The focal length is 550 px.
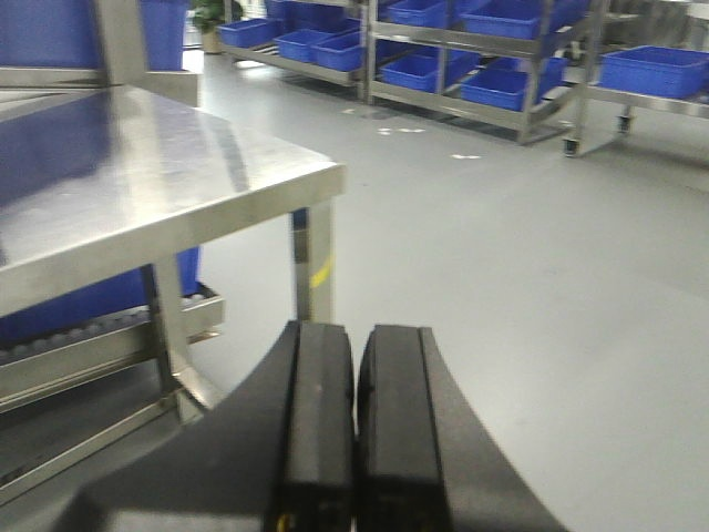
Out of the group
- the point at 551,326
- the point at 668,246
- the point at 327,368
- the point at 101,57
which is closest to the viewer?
the point at 327,368

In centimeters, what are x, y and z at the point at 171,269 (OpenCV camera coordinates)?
(-34.8, 6.1, 113.4)

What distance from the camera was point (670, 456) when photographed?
120.8 centimetres

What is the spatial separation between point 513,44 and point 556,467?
2.36 metres

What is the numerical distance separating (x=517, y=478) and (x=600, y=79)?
3.10 metres

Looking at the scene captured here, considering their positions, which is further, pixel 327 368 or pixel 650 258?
pixel 650 258

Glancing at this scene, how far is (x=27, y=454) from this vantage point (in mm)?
1181

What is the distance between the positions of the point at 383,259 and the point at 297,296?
130.8 cm

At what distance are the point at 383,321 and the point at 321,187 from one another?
3.597ft

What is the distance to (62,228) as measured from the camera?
459 millimetres

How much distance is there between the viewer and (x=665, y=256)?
6.489ft

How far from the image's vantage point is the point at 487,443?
8.1 centimetres

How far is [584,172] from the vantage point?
8.853 ft

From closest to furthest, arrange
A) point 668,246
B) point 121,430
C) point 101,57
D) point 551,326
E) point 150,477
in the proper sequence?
point 150,477, point 101,57, point 121,430, point 551,326, point 668,246

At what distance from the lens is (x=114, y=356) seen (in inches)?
46.85

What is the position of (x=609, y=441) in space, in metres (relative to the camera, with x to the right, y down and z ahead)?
(0.607, 0.453, 1.245)

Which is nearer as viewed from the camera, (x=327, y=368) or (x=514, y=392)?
(x=327, y=368)

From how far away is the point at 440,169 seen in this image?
2.75 meters

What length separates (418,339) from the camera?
0.11m

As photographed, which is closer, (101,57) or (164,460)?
(164,460)

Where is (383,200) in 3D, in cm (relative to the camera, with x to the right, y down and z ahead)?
(19.3, -18.0, 243.4)

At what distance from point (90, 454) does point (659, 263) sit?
1.85 m

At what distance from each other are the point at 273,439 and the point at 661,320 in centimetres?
184.8
